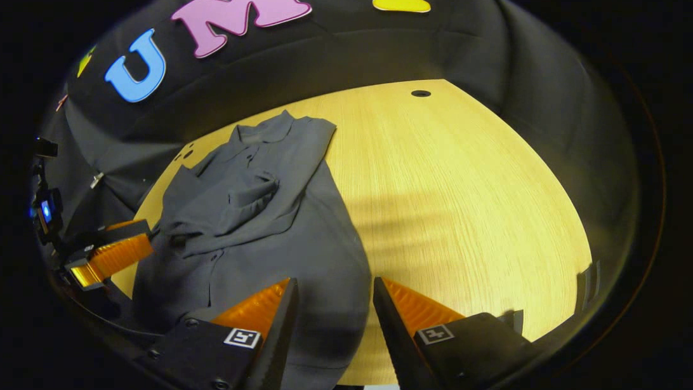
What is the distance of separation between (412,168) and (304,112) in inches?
15.62

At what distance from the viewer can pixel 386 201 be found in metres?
0.266

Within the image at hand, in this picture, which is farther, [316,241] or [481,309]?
[316,241]

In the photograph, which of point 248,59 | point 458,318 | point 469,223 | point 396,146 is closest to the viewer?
point 458,318

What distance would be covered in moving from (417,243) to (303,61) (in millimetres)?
582

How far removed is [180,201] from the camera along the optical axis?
0.346m

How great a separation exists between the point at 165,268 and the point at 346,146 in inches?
17.56

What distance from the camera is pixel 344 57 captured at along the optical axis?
45.5 centimetres

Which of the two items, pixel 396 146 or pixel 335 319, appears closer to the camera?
pixel 335 319

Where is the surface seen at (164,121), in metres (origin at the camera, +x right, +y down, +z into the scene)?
(-0.716, -0.339, 0.512)

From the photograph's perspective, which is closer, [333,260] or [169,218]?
[333,260]

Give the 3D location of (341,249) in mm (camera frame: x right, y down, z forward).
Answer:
(-5, 70, 224)

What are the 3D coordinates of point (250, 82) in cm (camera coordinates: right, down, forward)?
(-28.8, -39.9, 49.3)

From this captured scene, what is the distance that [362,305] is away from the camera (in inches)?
6.87

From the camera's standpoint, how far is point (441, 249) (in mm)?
202

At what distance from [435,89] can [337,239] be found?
1.779ft

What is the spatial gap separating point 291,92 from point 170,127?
0.554 metres

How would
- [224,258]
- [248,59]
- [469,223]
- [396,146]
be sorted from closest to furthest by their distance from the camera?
[469,223] → [224,258] → [396,146] → [248,59]

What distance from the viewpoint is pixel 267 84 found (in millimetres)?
516

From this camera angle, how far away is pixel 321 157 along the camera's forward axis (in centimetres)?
33.8

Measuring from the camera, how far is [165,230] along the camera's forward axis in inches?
9.50

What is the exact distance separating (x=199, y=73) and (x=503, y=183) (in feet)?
2.630

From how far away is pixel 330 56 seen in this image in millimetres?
448
